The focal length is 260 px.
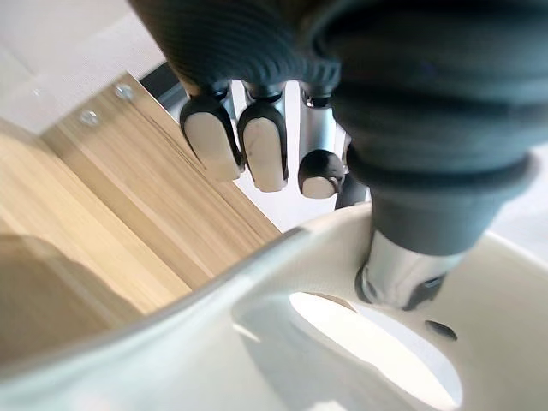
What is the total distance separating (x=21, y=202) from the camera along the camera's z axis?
0.307 feet

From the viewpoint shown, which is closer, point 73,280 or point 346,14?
point 346,14

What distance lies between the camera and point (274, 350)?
113 millimetres

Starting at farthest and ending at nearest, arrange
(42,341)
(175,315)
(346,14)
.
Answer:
(175,315), (42,341), (346,14)

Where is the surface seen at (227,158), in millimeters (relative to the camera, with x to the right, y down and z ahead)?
(-20, -21, 97)

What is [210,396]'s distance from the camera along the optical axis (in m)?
0.10

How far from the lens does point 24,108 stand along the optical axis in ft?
0.51

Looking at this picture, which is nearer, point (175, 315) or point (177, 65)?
point (177, 65)

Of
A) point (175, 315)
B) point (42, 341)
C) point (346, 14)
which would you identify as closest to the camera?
point (346, 14)

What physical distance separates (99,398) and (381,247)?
0.322 ft

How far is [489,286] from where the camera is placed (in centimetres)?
7.8

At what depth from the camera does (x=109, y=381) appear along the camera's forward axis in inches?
3.21

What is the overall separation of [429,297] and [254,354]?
7.0cm

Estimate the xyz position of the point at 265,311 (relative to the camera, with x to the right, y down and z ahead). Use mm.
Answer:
(-6, 41, 107)

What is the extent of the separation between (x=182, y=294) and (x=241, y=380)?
5.2cm

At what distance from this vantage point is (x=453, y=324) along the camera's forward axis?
3.77 inches

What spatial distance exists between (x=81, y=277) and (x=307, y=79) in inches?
3.90

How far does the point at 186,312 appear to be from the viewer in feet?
0.30

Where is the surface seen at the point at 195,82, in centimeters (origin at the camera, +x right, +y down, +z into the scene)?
(-2.5, -3.9, 7.7)

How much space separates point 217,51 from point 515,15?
0.06 metres

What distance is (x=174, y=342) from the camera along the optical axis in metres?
0.09

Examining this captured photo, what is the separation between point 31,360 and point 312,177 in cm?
9.7
